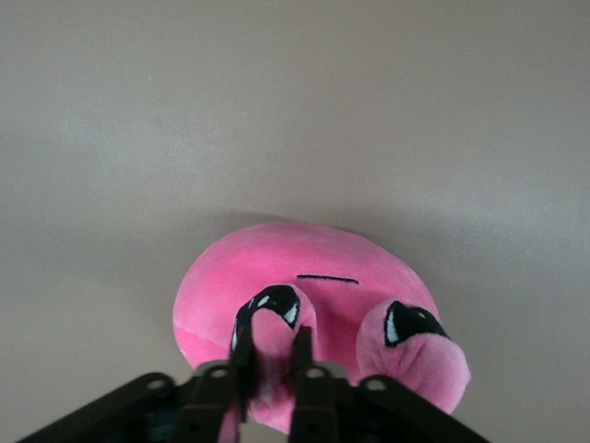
What distance is the toy at (295, 268) from the camera at?
Options: 8.0 in | 14.9 in
=> 8.0 in
Judging from the image, how far is point (212, 233) from the toy at (295, 268)?
Options: 0.7 in | 2.7 in | 5.5 in | 1.4 in
=> 5.5 in
How far do you reckon point (574, 224) is from point (338, 210)?
Options: 2.6 in | 8.8 in | 5.9 in | 3.9 in
=> 8.8 in
Camera-to-point (90, 20) range?
Options: 11.6 in | 7.3 in
=> 11.6 in
Calculate the distance from point (307, 278) to point (179, 91).
Options: 3.8 in | 8.2 in | 0.8 in | 1.8 in
=> 8.2 in
What distance separates point (230, 197) from point (90, 20)?
Options: 4.5 in | 11.7 in | 7.3 in
=> 7.3 in
What's the z-distance of point (230, 197) from the camera?
Options: 3.6 in | 6.7 in | 12.4 in
=> 12.4 in
How far into the scene is point (179, 91), counting from the camera?
Options: 19.1 in | 7.5 in | 12.0 in
=> 12.0 in
